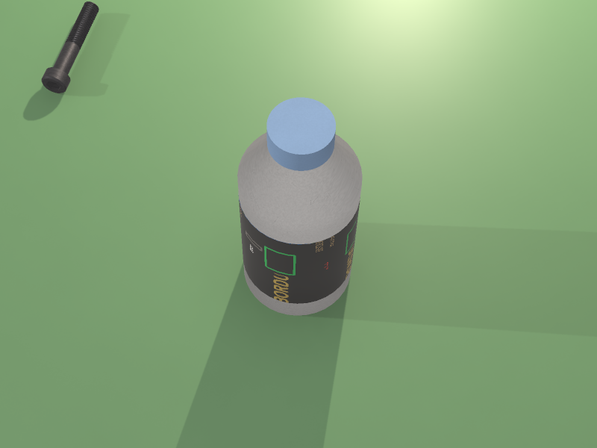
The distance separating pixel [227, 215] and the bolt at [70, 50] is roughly 14.4 cm.
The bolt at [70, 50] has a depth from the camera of 62.2 cm.
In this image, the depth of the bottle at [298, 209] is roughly 46.6 cm.
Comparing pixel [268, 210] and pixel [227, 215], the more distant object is pixel [227, 215].
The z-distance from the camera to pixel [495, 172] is 59.8 cm.
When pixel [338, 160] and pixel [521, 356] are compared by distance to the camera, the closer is pixel [338, 160].
